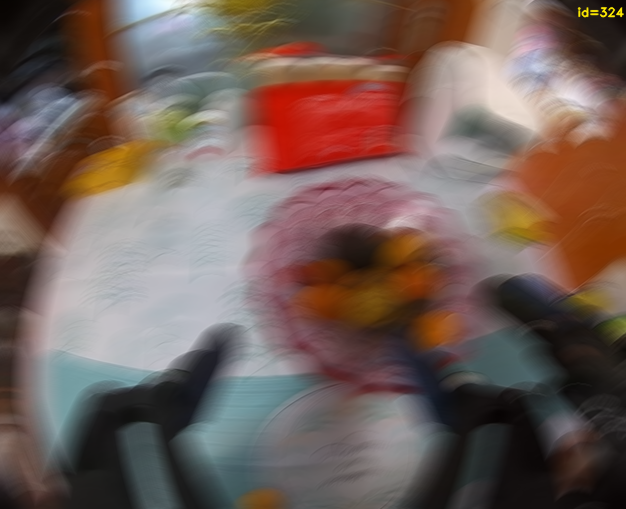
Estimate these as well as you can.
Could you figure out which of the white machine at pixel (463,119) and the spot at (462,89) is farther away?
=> The white machine at pixel (463,119) is farther.
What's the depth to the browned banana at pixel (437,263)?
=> Its depth is about 0.273 metres.
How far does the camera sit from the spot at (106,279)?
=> Close to 0.279 metres.
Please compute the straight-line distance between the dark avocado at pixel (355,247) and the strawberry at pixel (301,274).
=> I get 0.068 metres.
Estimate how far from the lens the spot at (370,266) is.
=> Looks like 0.275 metres.
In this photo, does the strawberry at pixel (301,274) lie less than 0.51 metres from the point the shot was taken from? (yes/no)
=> Yes.
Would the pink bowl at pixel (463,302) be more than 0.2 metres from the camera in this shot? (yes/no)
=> Yes.
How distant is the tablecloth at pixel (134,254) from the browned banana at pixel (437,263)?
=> Somewhere around 0.434 metres.
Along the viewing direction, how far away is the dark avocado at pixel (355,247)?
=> I'd estimate 0.271 metres.
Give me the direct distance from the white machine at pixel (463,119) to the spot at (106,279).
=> Looks like 0.651 metres.
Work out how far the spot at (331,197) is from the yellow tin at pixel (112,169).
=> Somewhere around 0.439 metres.
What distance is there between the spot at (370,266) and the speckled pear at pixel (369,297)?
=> About 0.043 metres apart.
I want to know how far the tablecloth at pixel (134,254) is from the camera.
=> It's roughly 0.308 metres from the lens.
